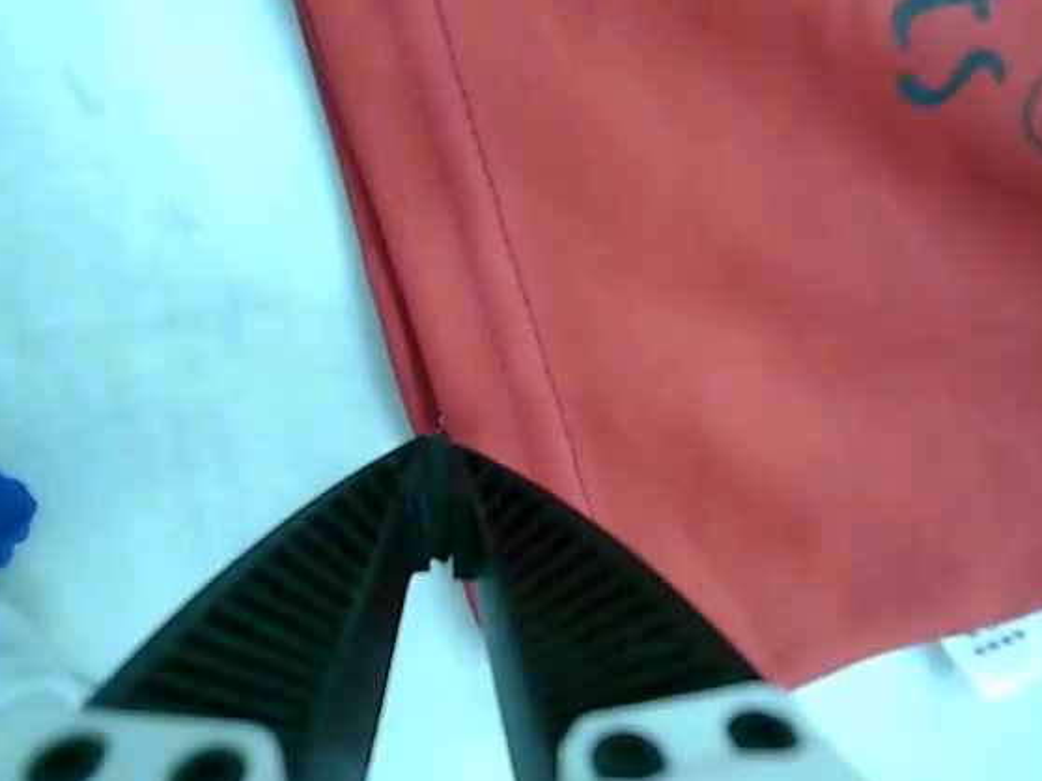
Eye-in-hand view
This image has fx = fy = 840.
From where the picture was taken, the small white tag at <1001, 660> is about 6 in away.
